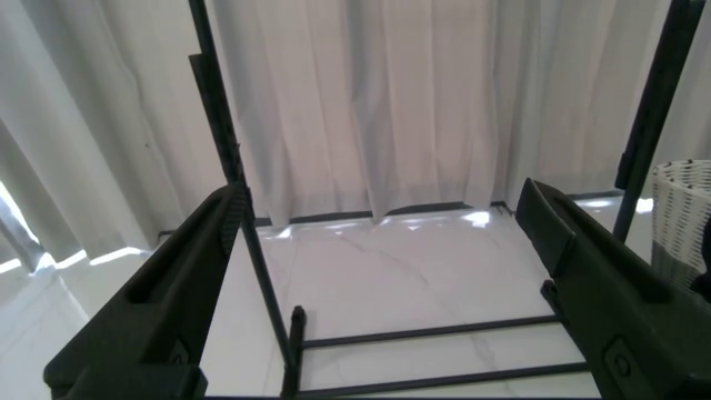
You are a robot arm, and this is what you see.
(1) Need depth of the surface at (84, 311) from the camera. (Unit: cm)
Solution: about 113.8 cm
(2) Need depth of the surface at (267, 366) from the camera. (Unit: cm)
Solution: about 91.2 cm
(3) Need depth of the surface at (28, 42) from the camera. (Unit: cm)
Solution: about 107.1 cm
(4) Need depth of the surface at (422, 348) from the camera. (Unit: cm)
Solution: about 91.1 cm
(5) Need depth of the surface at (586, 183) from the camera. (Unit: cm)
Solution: about 140.1 cm
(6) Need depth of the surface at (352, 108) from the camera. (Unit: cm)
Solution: about 125.9 cm
